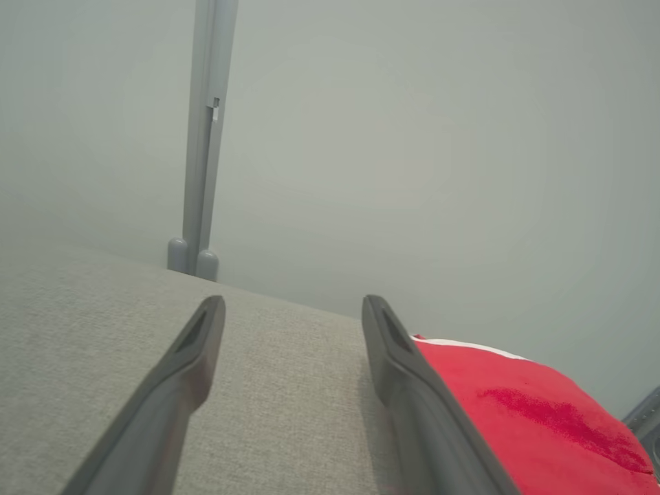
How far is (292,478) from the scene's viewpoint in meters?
0.174

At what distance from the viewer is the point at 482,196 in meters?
0.578

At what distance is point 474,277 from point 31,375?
63.8 cm

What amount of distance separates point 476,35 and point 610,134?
24.1cm

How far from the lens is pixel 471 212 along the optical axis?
590 mm

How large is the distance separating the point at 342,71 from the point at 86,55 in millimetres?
413

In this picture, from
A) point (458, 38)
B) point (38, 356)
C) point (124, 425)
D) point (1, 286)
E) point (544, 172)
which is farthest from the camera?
point (544, 172)

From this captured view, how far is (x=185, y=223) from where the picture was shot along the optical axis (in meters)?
0.634

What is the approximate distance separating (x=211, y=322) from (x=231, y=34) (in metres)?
0.549

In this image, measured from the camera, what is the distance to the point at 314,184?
0.582 metres

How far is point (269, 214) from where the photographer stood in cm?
60.8

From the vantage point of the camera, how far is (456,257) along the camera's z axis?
625 mm

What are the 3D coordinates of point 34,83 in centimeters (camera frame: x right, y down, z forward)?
(-50.7, -28.6, 53.1)

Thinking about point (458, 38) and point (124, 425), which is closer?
point (124, 425)

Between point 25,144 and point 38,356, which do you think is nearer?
point 38,356

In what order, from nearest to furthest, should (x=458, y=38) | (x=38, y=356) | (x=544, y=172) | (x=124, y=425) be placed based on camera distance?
(x=124, y=425) → (x=38, y=356) → (x=458, y=38) → (x=544, y=172)

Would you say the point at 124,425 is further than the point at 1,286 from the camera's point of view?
No

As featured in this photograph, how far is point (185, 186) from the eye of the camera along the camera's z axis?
23.77 inches

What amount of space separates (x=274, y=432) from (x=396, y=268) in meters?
0.475

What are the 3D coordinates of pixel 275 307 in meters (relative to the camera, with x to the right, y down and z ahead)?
(-0.054, 0.059, 0.323)

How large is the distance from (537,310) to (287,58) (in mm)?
612

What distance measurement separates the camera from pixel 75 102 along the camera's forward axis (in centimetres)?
54.5

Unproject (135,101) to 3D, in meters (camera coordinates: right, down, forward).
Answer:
(-0.324, -0.245, 0.545)
